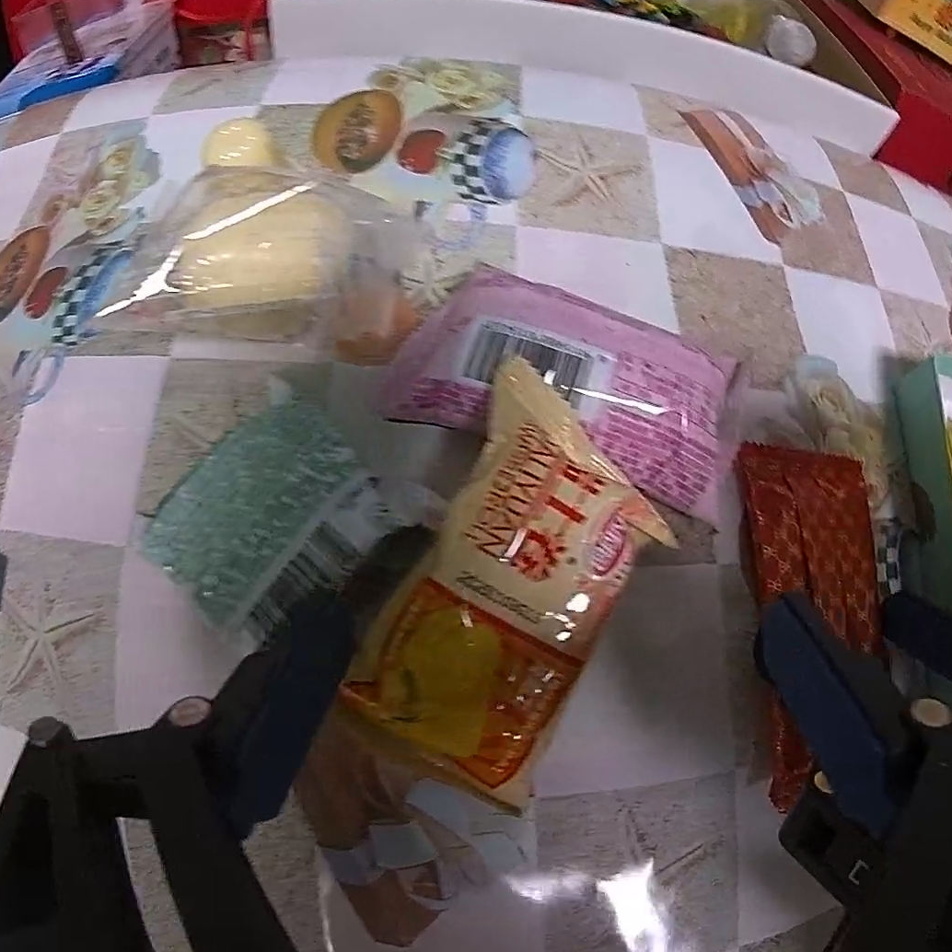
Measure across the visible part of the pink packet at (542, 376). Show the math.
Actual span ≈ 9.8 cm
Endpoints: (414, 334), (734, 439)
Span in pixels = √((734 − 414)² + (439 − 334)²) = 337 px
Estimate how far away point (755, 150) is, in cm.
26.1
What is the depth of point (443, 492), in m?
0.16
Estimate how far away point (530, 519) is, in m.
0.12
